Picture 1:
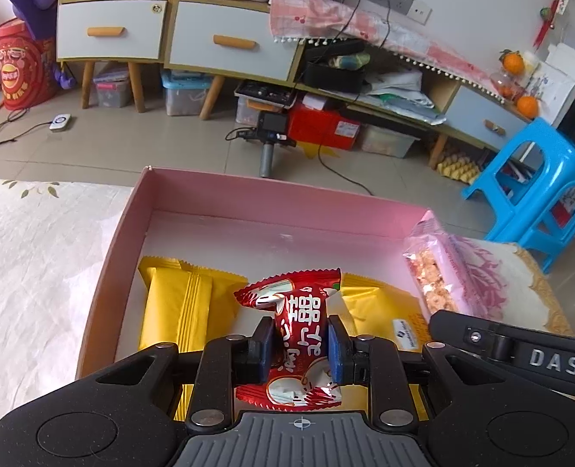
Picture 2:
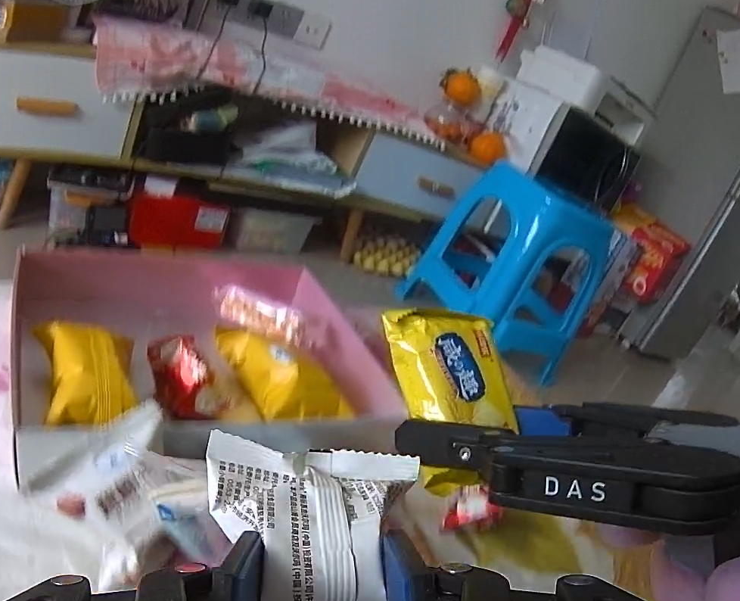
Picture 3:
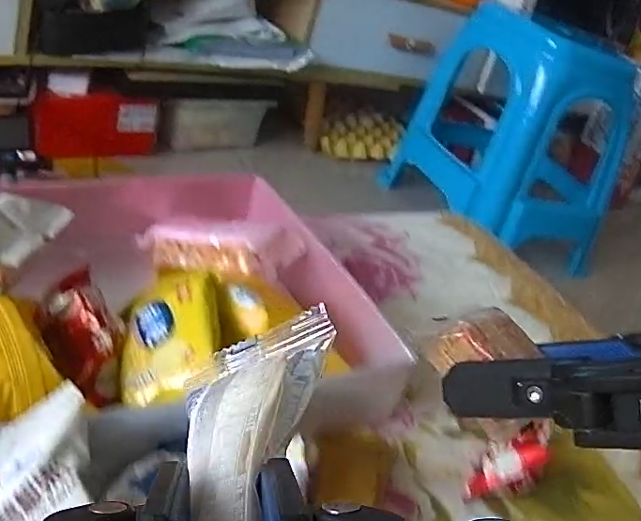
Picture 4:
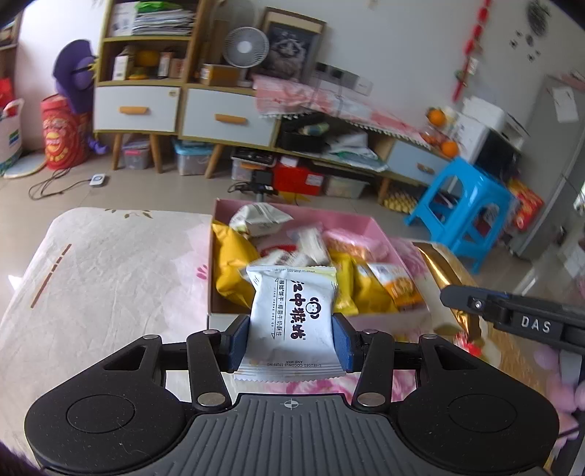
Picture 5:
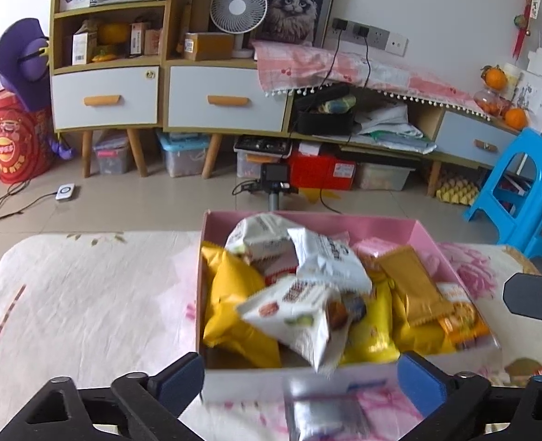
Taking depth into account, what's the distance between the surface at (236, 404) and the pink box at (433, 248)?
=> About 26 cm
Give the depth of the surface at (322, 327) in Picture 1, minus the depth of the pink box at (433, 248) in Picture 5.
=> -22 cm
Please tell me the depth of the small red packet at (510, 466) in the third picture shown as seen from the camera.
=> About 35 cm
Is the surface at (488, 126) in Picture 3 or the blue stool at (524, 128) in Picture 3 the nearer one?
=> The blue stool at (524, 128) in Picture 3
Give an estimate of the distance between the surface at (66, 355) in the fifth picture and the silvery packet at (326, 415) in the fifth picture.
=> About 22 cm
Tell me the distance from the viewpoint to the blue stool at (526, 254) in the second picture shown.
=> About 122 cm
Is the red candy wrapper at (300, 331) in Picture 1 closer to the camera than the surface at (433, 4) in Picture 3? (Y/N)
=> Y
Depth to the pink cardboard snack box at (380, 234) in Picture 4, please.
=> About 40 cm
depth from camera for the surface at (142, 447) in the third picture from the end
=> About 28 cm
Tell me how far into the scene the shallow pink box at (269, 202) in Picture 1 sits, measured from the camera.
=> About 26 cm
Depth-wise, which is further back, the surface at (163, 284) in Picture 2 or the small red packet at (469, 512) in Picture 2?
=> The surface at (163, 284) in Picture 2
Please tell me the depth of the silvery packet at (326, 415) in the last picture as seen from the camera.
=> About 21 cm
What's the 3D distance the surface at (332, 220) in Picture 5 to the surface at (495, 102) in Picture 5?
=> About 132 cm
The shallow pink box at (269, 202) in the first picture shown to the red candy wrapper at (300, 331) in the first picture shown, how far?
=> About 15 cm
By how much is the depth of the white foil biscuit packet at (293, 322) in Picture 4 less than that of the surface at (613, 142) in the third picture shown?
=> 113 cm
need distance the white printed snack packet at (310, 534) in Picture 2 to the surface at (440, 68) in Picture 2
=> About 163 cm
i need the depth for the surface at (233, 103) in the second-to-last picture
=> About 89 cm
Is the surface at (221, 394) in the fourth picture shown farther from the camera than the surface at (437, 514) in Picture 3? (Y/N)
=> N
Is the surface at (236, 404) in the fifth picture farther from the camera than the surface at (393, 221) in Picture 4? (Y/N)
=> N
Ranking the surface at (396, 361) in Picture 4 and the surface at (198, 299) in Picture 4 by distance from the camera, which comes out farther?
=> The surface at (198, 299) in Picture 4
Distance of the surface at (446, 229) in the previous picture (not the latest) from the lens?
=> About 106 cm
